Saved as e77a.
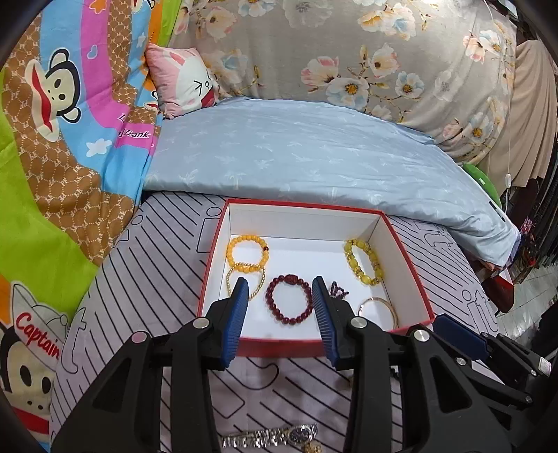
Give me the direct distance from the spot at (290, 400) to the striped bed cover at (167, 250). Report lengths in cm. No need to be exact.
25 centimeters

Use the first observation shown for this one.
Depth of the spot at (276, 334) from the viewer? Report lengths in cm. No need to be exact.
21 centimeters

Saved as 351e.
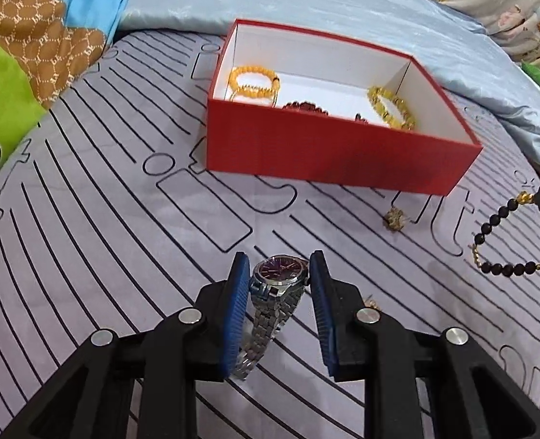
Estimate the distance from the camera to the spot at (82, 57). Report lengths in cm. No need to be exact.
30 centimeters

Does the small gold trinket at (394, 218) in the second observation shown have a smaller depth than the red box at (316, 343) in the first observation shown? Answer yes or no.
no

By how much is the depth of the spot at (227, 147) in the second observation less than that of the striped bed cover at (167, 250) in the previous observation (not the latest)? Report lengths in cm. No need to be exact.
7 centimeters

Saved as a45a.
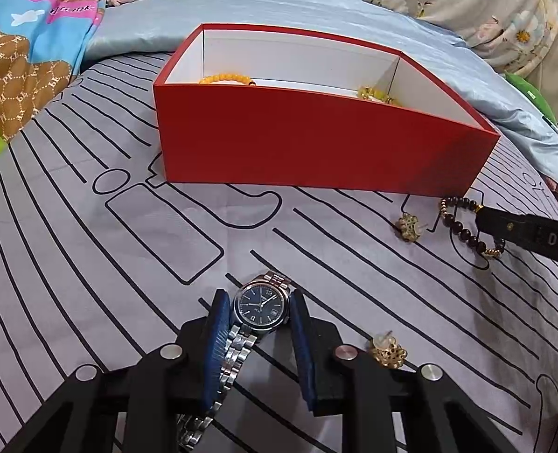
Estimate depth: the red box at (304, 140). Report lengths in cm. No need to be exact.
15 centimeters

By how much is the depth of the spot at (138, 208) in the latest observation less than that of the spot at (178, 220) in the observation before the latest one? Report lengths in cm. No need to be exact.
4 centimeters

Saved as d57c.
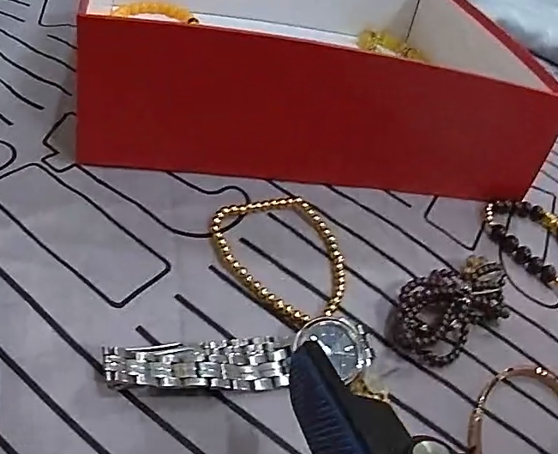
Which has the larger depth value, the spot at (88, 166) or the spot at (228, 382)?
the spot at (88, 166)

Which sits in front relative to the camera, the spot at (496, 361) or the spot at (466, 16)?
the spot at (496, 361)

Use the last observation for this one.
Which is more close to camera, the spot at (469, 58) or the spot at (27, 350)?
the spot at (27, 350)

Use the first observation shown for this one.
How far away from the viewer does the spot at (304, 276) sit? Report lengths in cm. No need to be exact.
27 centimeters

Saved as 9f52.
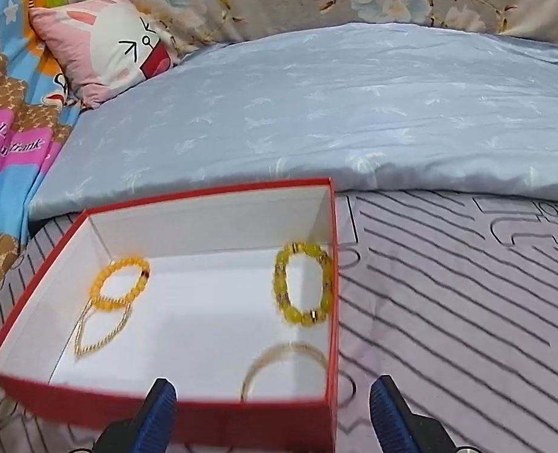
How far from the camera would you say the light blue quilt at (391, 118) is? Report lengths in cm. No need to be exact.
44 centimeters

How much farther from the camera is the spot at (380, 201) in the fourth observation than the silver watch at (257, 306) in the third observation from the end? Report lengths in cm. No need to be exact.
11 centimeters

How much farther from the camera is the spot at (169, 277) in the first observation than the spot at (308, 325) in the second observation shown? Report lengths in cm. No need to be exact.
7 centimeters

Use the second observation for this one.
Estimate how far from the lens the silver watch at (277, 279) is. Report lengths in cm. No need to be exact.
12 centimeters

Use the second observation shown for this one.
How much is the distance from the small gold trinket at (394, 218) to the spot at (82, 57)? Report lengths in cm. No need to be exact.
42 centimeters

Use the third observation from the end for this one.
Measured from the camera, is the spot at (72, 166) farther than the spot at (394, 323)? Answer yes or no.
yes

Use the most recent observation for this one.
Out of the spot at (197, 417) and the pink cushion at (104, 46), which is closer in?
the spot at (197, 417)

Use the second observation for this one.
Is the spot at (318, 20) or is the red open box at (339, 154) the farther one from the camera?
the spot at (318, 20)

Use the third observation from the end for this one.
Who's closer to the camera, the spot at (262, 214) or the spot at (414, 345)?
the spot at (414, 345)

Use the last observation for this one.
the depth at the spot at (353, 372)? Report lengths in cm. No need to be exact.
21 centimeters

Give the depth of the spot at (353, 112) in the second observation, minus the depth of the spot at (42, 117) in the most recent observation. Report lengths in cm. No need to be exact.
-32 centimeters

